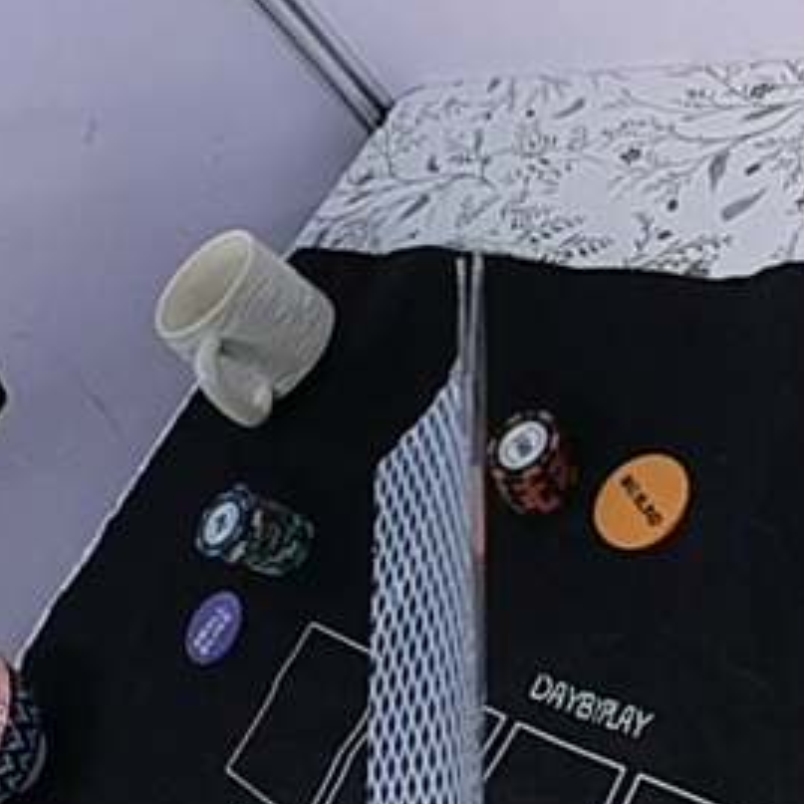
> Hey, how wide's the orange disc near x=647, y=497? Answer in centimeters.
About 4.9cm
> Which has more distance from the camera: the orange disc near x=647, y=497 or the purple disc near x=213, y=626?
The purple disc
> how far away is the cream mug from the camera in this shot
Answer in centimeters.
About 64.1cm
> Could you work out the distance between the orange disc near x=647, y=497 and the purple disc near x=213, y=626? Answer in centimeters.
About 27.8cm
